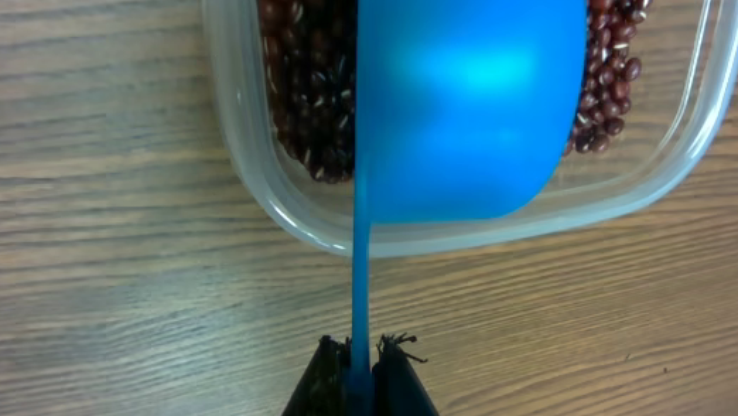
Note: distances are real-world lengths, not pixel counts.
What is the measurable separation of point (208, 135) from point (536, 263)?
0.181m

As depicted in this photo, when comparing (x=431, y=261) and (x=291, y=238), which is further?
(x=431, y=261)

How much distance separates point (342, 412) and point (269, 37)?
0.353ft

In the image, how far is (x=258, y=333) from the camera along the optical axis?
0.219 meters

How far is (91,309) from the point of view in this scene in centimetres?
19.2

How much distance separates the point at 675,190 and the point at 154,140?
27.3 cm

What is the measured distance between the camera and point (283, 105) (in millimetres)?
143

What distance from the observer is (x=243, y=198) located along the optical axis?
0.193 metres

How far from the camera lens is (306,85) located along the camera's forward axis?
0.140 meters

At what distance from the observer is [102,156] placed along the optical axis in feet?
0.563

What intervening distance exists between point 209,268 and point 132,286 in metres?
0.032

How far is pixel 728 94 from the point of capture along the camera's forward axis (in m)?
0.243

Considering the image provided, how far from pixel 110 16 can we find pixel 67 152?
52mm

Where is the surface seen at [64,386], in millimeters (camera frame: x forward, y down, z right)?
(201, 78, -133)

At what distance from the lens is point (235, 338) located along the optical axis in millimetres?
217

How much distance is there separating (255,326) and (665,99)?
0.238 metres

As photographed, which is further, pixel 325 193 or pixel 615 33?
pixel 325 193

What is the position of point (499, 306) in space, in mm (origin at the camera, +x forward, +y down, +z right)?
(256, 55, 73)

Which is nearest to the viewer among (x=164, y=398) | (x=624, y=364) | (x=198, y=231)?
(x=198, y=231)

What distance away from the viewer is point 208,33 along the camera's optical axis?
0.166 m

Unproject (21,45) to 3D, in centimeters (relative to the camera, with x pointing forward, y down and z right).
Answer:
(15.2, -5.4, -11.6)

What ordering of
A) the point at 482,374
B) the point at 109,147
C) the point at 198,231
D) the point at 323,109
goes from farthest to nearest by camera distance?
the point at 482,374 → the point at 198,231 → the point at 109,147 → the point at 323,109

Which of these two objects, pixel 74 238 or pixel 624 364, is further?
pixel 624 364
